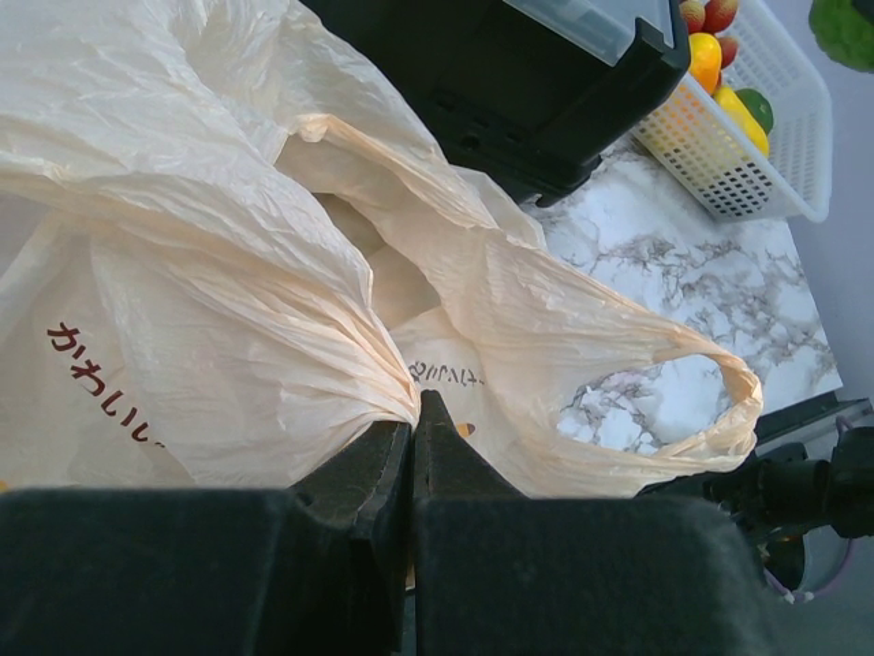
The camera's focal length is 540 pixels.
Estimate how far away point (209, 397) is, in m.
0.14
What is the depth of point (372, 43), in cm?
26.0
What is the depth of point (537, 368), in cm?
28.6
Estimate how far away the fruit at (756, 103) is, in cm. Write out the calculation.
True size ≈ 5.8 cm
Opposite edges: (745, 88), (772, 124)
Size in the image = √((772 − 745)² + (124 − 88)²) = 45 px
Distance = focal length × true size ÷ size in the image = 540 × 5.8 ÷ 45 = 69.6 cm
